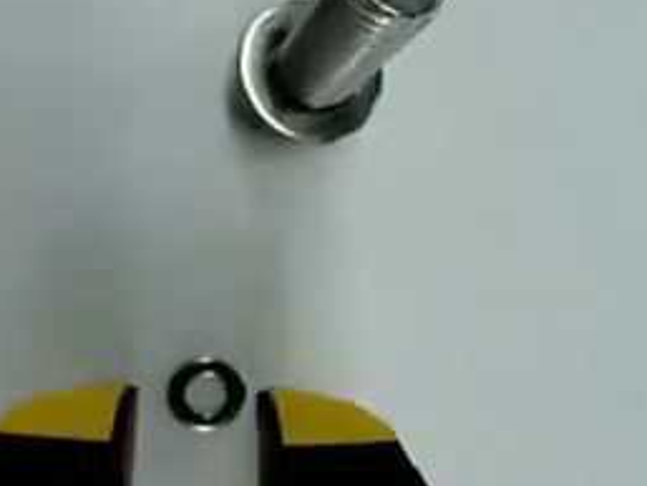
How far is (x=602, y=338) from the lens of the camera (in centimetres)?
16.6

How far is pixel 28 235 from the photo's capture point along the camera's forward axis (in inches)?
4.57

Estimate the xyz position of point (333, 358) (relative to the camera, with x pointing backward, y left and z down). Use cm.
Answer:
(-13.8, -0.4, 3.0)

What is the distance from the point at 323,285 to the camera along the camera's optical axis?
137 millimetres

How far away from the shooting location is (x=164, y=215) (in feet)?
0.413

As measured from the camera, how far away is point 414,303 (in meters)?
0.145

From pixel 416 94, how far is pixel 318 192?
4.1 cm

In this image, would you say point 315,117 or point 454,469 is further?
point 454,469

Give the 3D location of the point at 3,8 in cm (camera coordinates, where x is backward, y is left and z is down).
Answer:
(-11.4, 8.3, -6.2)

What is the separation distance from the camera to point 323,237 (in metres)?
0.137

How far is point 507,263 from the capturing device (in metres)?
0.154

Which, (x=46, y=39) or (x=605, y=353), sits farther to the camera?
(x=605, y=353)

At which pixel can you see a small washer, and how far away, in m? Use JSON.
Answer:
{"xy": [205, 394], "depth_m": 0.128}

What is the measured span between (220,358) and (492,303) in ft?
0.258

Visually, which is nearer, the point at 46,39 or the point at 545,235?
the point at 46,39

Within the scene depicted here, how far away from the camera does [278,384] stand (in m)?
0.134

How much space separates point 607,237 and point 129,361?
0.507 ft

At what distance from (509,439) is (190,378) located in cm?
10.1

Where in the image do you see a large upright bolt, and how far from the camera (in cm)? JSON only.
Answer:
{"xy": [343, 26], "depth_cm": 8.4}
